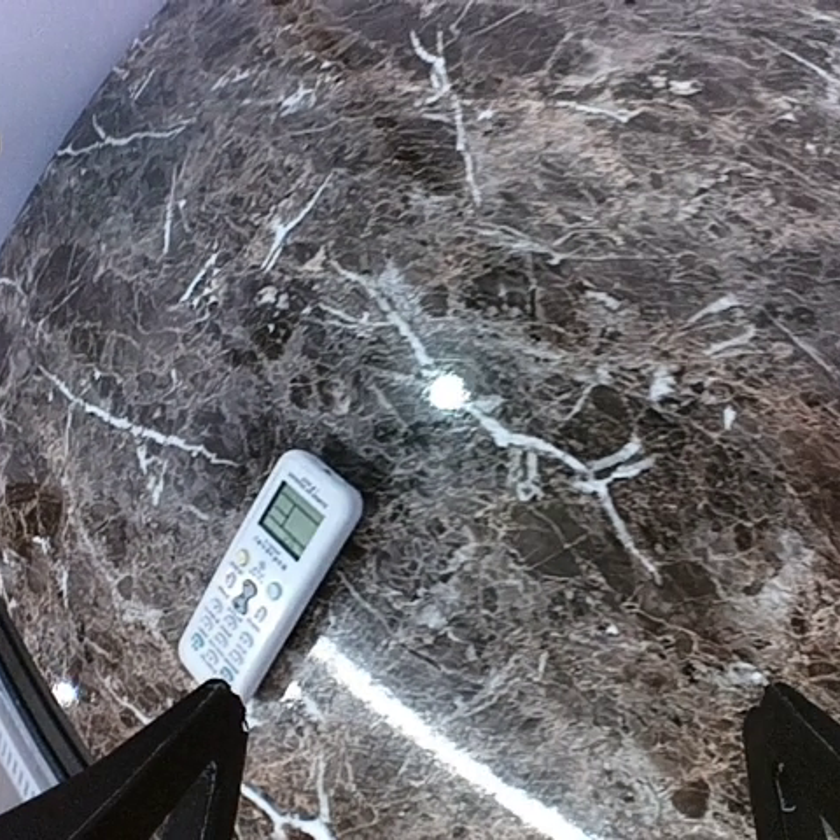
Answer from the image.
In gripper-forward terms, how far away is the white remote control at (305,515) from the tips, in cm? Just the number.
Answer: 15.1
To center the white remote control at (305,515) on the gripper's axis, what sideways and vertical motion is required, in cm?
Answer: left by 8.6, down by 6.1
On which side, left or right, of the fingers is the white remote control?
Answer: left
